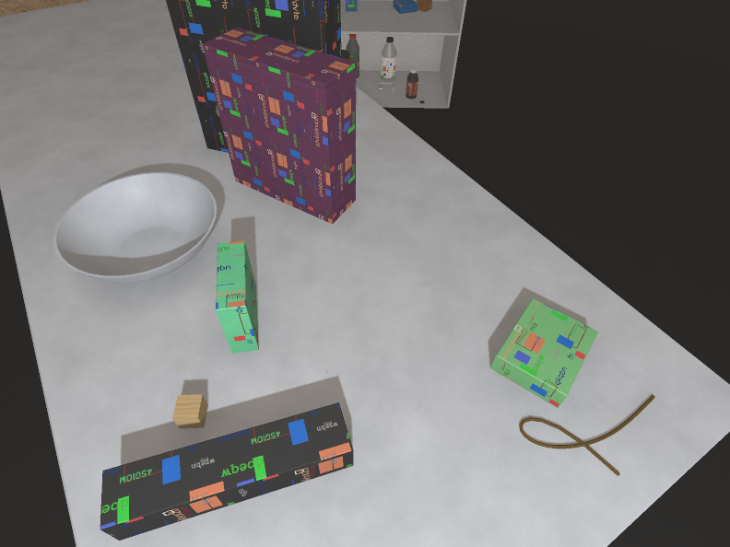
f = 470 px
Which is nearest the camera out of the cube @ <190, 411> and the bowl @ <136, 227>? -> The cube.
What distance separates the spot at <165, 471> from the camera (centimetres)? -> About 37.4 cm.
Between the spot at <192, 513> and the spot at <139, 285>, how much farther out is the latter (centimetres)? -> About 16.8 cm.
Using depth, how far is the bowl @ <136, 227> from the cube @ <190, 411> (centimetres)? -> About 29.2 cm.
Does the spot at <160, 430> or the spot at <447, 242> sit farther from the camera? -> The spot at <447, 242>.
For the box @ <287, 120> and the spot at <235, 466>, how much farther from the camera is the first (centimetres)? -> About 16.0 cm.
Where along the depth axis is the spot at <219, 274>, counting from the camera (centimetres)? -> About 45.9 cm.
Estimate, in the real 3D scene, the distance from the box @ <287, 120> to the spot at <192, 513>. (Unit: centimetres) -> About 40.8 cm.
